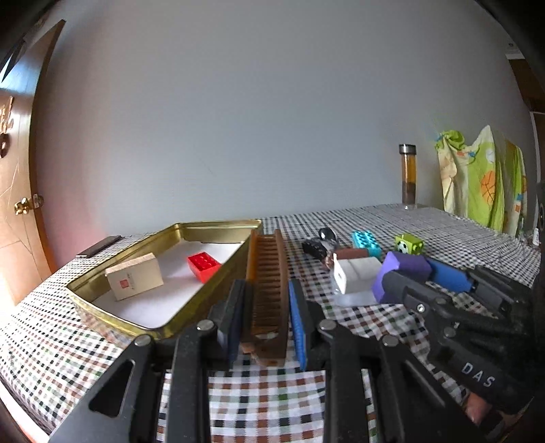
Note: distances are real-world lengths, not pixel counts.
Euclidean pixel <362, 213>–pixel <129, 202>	0.706 m
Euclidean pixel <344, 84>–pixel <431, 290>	0.667 m
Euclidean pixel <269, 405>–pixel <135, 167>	0.665 m
